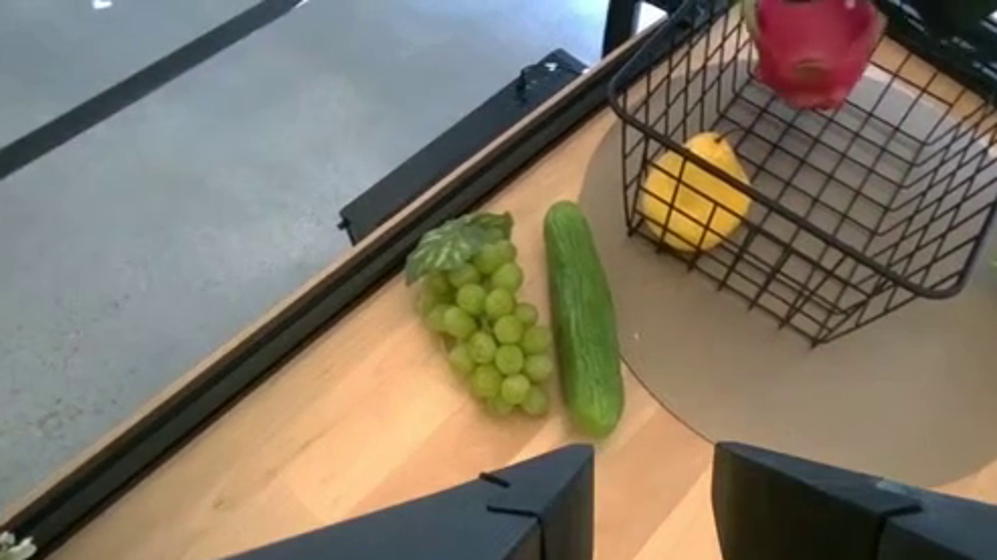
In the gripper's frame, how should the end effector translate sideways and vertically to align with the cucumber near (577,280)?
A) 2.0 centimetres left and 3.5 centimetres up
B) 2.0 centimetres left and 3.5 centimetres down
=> B
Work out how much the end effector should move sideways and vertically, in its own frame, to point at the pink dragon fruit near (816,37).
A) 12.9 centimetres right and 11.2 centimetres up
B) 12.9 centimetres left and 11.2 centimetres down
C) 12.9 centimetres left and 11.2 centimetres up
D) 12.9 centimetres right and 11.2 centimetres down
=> A
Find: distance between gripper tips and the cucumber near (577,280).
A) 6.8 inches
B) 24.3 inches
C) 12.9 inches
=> C
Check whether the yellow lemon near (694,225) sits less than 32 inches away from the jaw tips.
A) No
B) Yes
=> B
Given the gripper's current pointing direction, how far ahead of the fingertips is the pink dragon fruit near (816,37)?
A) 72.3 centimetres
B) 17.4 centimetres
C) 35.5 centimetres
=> C
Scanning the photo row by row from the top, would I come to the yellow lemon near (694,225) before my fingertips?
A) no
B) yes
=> B
